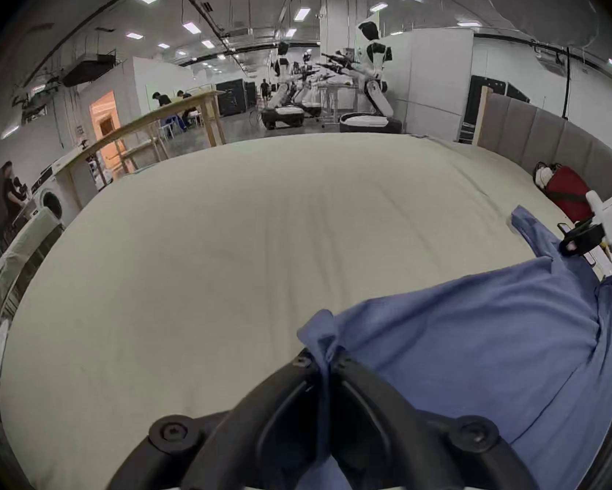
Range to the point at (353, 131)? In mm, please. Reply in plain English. The photo places the point at (353, 131) at a depth of 2061 mm.
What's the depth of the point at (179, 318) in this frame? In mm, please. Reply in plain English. Judging by eye, the point at (179, 318) is 180 mm from the camera.
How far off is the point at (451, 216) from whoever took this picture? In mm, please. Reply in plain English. The point at (451, 216) has a depth from the camera of 288 mm.
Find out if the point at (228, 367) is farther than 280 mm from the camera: no
